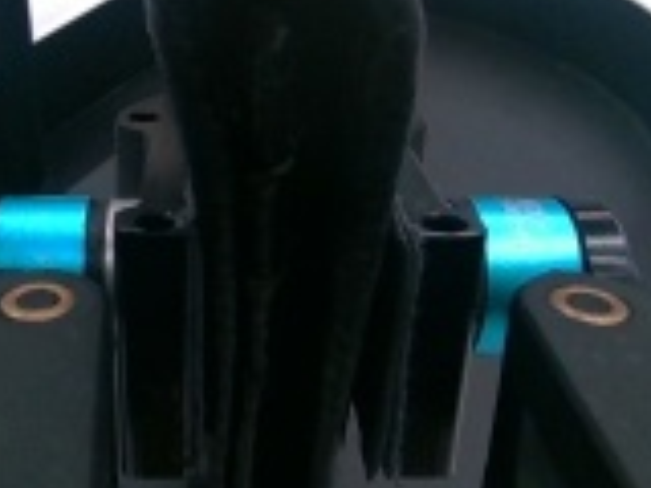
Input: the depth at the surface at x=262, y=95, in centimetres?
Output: 7.0
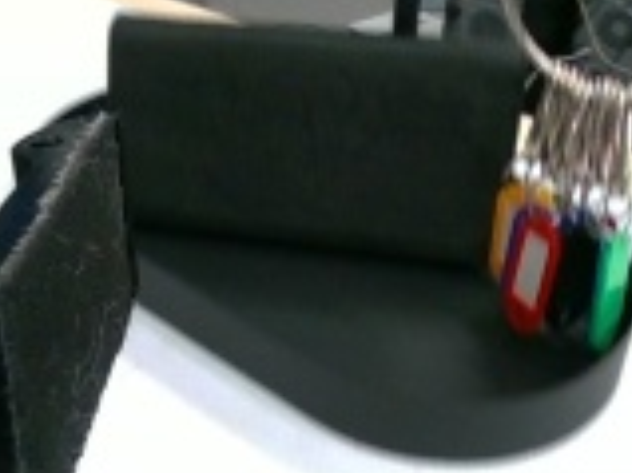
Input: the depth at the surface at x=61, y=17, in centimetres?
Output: 63.5
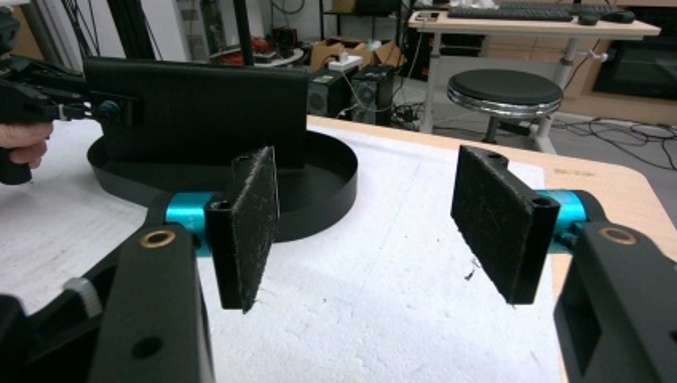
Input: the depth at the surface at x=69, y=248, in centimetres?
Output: 27.8
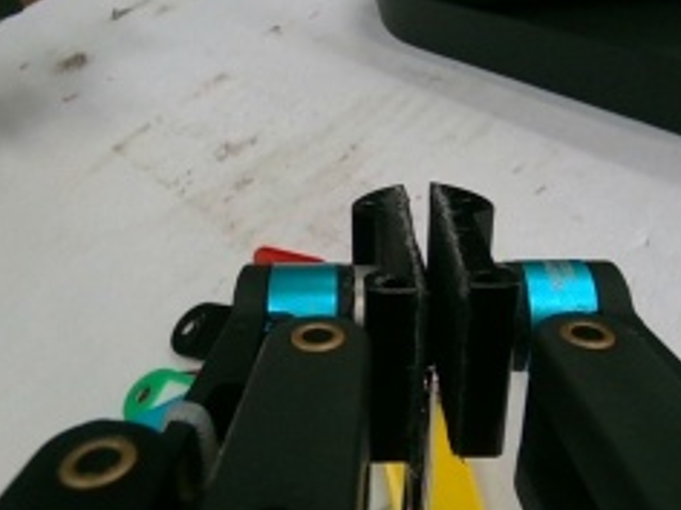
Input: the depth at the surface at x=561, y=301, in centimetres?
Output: 8.8
